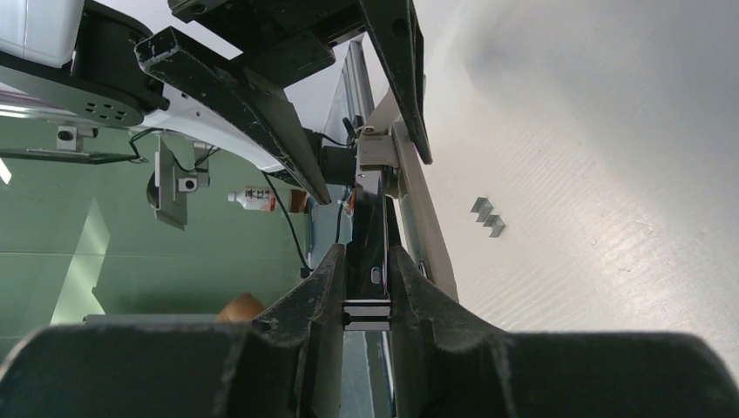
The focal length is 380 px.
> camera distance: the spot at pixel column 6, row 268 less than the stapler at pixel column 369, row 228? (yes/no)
No
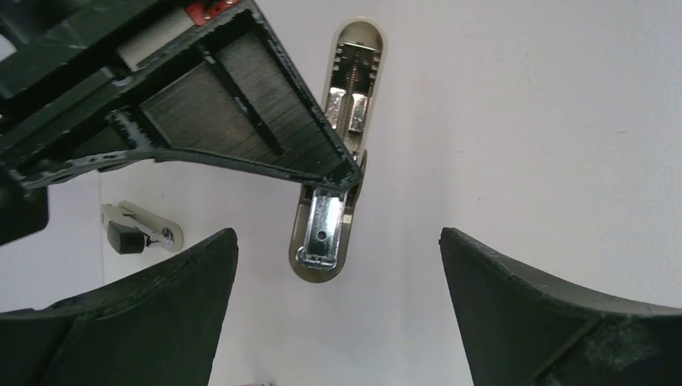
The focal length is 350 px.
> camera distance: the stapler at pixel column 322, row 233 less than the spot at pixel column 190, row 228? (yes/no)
Yes
